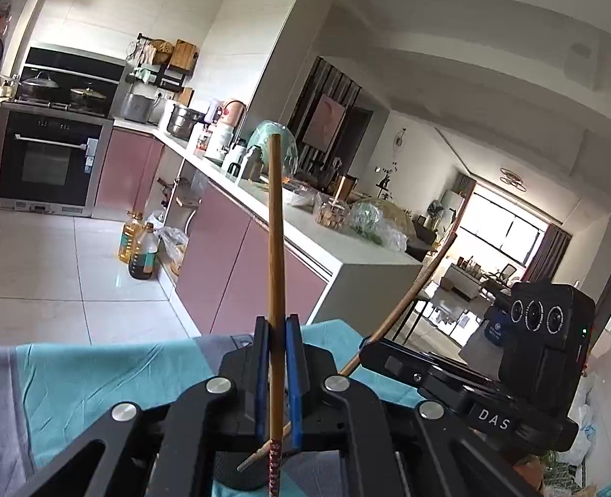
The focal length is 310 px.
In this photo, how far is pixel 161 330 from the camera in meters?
1.34

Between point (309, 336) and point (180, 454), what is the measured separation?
1.752 feet

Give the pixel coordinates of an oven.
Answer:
(48,163)

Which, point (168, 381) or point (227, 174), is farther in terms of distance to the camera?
point (227, 174)

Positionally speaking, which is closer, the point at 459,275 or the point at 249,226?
the point at 249,226

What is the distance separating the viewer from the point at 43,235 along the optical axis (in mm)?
1421

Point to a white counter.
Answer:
(322,233)

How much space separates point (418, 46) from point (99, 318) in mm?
2813

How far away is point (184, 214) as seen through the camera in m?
1.59

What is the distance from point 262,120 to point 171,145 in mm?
569

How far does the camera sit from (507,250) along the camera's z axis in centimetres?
491.6

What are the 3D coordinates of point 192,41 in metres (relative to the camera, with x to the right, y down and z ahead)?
(-0.957, -1.845, 2.141)

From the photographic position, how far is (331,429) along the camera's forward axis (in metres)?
0.07

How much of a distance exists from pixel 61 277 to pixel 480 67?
2944mm

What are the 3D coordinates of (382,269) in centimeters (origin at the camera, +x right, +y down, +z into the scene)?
(24.6, 6.6, 95.1)

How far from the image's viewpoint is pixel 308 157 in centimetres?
377.3

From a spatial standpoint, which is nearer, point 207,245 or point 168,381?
point 168,381

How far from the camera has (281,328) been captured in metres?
0.12

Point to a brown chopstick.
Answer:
(274, 243)

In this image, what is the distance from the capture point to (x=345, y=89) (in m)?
3.61
